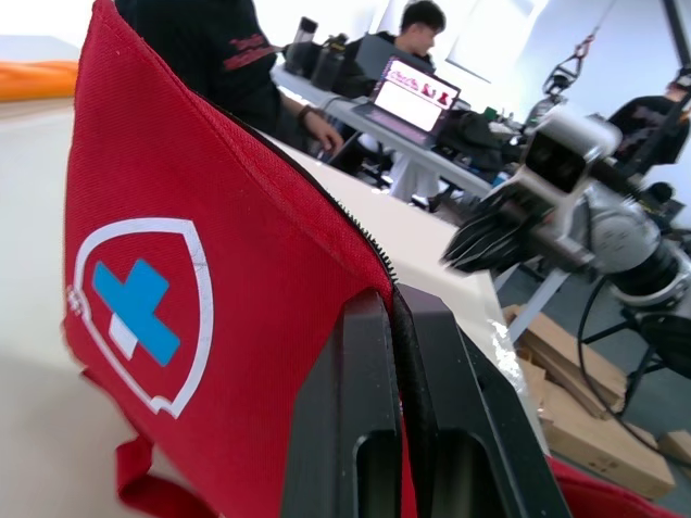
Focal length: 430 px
> Work out whether the emblem near (139, 313) or the person near (233, 52) is the more distant one.
person
> From the camera, how far is the spot at pixel (643, 262), in cm? Number only.
35
> i need the depth for the spot at pixel (187, 307)
[cm] Number only.
14
> camera to the spot at pixel (85, 232) distance pls
[cm] Number only.
15
